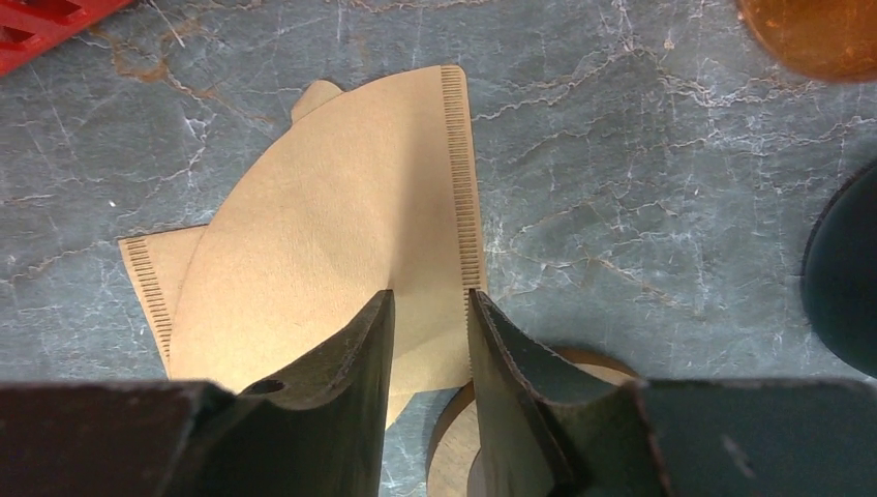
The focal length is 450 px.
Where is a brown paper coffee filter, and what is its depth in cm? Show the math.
Location: (349, 220)
Opposite edges: (209, 226), (478, 231)
Size in the image = sqrt((478 - 209)**2 + (231 - 226)**2) = 269 px
Actual size ~ 9.2 cm
Distance = focal length * actual size / size in the image = 450 * 9.2 / 269 = 15.4 cm
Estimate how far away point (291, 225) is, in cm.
15.0
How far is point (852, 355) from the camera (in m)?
0.17
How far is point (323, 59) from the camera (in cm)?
14.2
